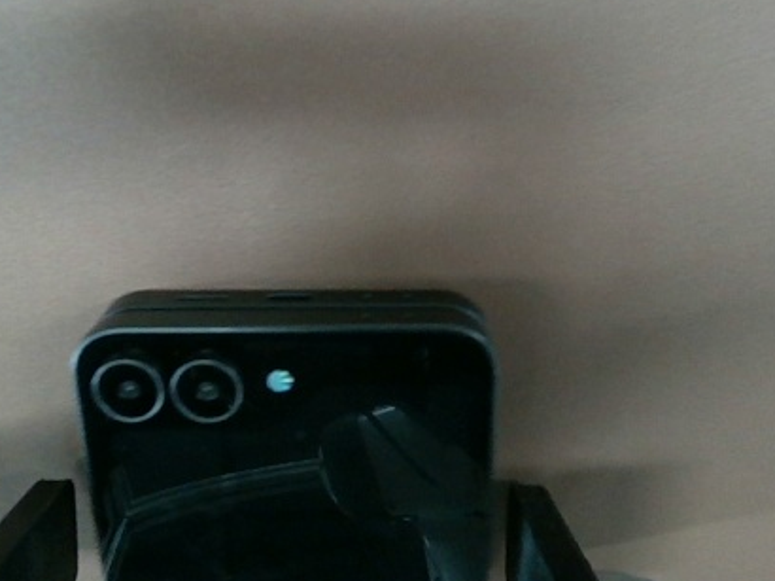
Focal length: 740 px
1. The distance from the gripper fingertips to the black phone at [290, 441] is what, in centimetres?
4.9 centimetres away.
